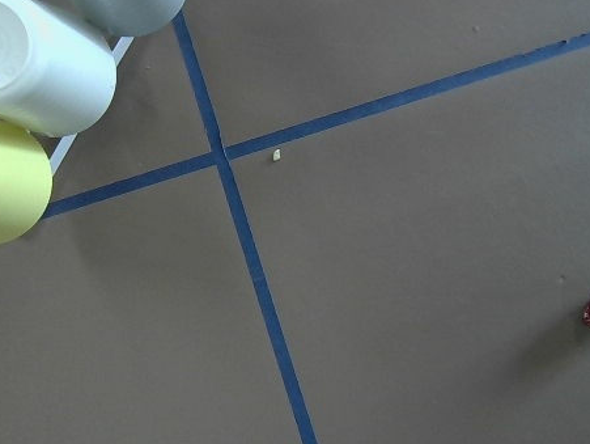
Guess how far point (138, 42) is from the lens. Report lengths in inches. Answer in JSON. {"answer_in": 18}
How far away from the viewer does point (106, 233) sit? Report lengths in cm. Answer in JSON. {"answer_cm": 44}
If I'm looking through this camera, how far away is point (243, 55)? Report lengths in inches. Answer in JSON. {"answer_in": 17}
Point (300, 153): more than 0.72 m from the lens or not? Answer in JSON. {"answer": false}
